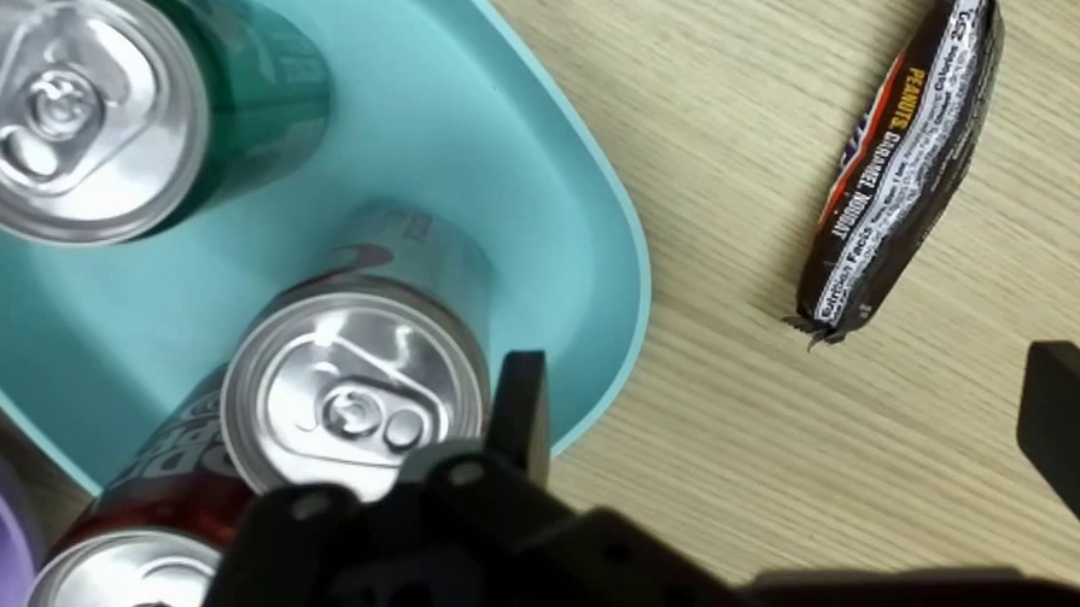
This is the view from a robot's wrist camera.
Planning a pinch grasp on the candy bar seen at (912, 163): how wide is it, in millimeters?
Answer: About 37 mm.
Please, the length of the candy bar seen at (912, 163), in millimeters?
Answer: 114 mm end to end.
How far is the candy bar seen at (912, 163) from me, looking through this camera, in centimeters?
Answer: I'd estimate 27.3 cm.
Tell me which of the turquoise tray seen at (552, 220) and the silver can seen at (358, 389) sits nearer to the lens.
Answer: The silver can is in front.
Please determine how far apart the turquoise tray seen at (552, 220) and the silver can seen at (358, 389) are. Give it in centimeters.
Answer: About 11.8 cm, straight-line.
